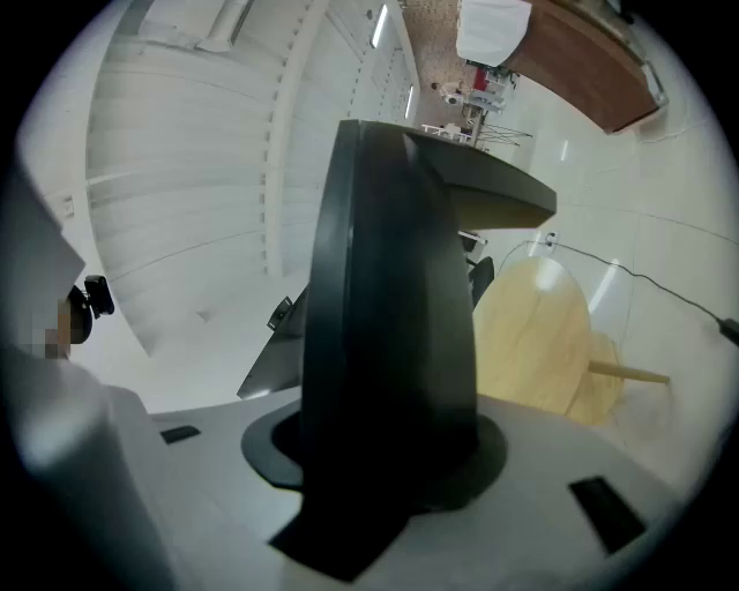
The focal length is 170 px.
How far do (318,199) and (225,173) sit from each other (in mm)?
1564

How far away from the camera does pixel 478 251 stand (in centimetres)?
253.1

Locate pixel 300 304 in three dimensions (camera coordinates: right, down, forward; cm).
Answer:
(-45.8, 8.3, 108.3)

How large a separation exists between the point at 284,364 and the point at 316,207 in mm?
2558

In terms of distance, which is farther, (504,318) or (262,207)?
(262,207)

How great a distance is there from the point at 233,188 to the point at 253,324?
4.506 feet

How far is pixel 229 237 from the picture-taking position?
1468mm

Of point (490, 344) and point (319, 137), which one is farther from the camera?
point (319, 137)

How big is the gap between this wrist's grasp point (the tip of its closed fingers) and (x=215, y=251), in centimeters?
204.7

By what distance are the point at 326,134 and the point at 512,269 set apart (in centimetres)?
297.3

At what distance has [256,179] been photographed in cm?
149.7

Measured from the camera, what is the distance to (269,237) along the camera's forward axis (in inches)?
75.63

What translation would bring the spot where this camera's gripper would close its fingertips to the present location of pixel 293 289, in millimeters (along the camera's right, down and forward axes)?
(-966, -83, 1974)

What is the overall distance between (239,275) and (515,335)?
7.824ft

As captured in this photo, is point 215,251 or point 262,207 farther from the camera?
point 262,207

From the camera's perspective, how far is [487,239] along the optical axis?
7.396 ft

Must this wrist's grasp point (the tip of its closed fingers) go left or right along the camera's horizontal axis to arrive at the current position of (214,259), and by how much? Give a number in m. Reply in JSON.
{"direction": "left", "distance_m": 1.572}

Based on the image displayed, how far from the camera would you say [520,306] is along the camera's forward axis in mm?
381

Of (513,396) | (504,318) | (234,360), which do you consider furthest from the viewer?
(234,360)

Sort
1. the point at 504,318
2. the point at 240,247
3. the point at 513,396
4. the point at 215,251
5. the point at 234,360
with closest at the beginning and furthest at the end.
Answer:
the point at 513,396
the point at 504,318
the point at 234,360
the point at 215,251
the point at 240,247

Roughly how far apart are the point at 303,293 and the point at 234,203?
132.6cm

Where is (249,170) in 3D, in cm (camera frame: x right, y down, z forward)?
(-126.0, -126.5, 136.8)

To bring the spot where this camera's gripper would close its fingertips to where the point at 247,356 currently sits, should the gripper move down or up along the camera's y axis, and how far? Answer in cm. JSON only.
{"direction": "down", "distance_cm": 47.2}

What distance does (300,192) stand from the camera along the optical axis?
7.115 ft

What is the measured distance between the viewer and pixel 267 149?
1.41 meters

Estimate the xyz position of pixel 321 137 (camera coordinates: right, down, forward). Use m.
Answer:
(-0.717, -2.232, 1.978)

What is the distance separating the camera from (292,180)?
6.354 ft
